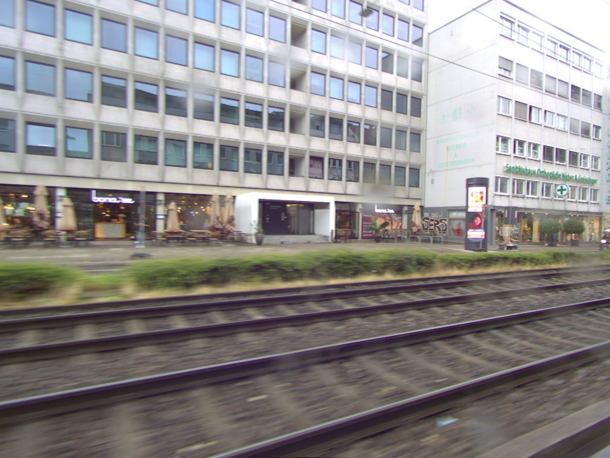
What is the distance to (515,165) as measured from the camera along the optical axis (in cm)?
3313

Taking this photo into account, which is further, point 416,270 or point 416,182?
point 416,182

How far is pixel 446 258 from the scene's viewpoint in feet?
40.7

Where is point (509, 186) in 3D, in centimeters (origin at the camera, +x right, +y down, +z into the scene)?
(1783, -361, 3272)

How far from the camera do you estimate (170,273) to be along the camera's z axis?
25.6 ft

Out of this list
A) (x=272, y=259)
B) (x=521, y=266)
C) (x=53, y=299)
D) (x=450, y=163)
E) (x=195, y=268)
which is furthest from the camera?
(x=450, y=163)

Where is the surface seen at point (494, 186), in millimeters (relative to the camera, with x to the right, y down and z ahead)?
(17227, -3722, 34075)

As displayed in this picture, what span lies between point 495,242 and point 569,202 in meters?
13.1

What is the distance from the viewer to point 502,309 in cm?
734

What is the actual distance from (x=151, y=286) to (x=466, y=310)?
21.0ft

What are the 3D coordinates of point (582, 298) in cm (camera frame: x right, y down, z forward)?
(642, 155, 863)

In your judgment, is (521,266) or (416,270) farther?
(521,266)

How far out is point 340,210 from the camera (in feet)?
117

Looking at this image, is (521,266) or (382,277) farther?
(521,266)

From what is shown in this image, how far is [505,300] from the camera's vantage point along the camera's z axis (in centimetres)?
815

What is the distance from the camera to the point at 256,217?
25.0 metres

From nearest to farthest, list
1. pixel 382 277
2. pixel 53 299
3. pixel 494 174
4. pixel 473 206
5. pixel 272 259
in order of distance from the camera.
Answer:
pixel 53 299 < pixel 272 259 < pixel 382 277 < pixel 473 206 < pixel 494 174

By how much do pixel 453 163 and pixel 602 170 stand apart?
1971 cm

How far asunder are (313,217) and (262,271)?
21.6 metres

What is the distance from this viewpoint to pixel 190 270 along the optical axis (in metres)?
8.00

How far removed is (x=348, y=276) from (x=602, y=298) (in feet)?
18.7

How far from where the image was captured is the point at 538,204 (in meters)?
35.4

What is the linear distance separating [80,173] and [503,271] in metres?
23.1
